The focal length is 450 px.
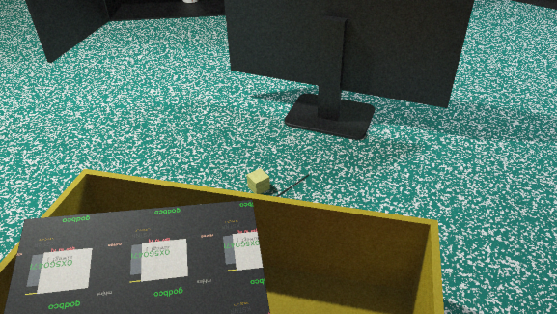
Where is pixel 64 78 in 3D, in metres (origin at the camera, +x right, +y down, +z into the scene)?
(-0.669, -0.245, 1.410)

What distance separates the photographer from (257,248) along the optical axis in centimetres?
61.3

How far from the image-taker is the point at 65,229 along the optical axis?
60.4 cm

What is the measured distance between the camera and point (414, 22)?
0.980m

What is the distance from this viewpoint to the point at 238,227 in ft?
2.071

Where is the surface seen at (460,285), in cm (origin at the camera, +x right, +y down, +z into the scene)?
(32.3, 22.7, 78.6)

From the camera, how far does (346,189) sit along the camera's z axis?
98.5 cm

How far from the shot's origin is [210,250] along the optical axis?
60.4 cm

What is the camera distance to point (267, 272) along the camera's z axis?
0.813 m

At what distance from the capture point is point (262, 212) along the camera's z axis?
2.427ft

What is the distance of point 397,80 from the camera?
3.533 feet

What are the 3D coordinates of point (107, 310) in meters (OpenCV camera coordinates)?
(-0.204, 0.183, 0.541)
